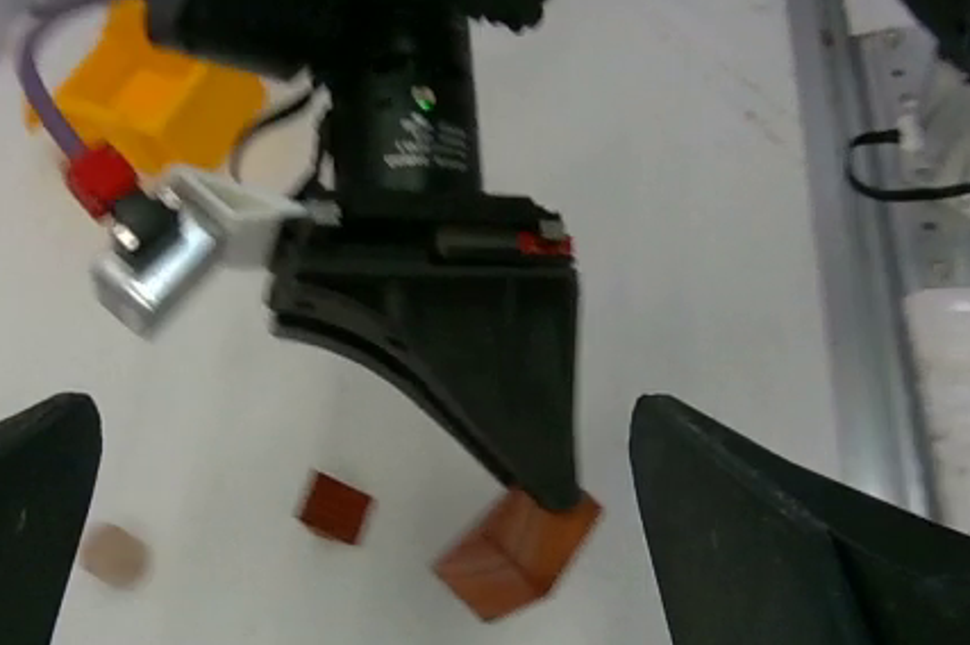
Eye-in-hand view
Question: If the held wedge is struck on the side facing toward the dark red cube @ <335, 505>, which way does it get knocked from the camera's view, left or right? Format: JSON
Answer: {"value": "right"}

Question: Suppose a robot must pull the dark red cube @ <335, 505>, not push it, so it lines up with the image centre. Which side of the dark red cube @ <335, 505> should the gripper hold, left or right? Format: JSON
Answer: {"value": "right"}

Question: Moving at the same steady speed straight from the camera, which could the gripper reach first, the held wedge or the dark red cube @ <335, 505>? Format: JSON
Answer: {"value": "the held wedge"}

